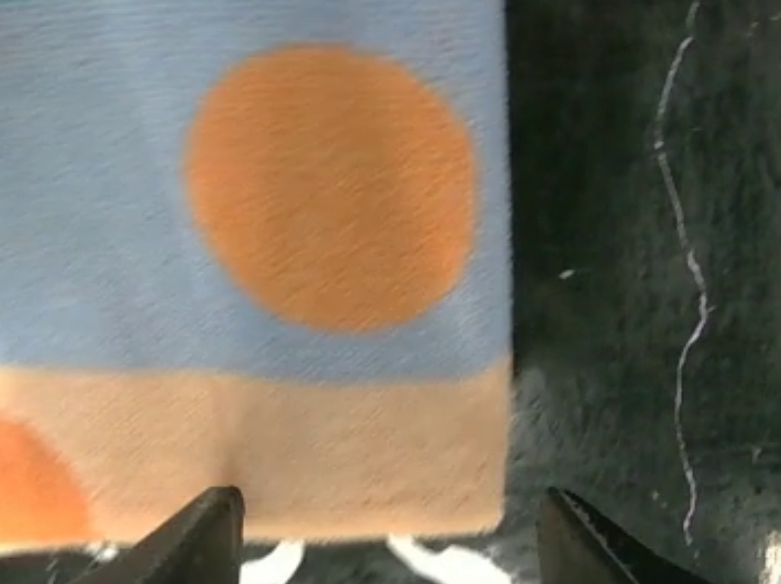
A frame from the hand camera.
Does the towel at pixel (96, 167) lie on the left-hand or right-hand side of the gripper? -> left
How far forward until the jaws are level with the towel (cm)? -> 3.0
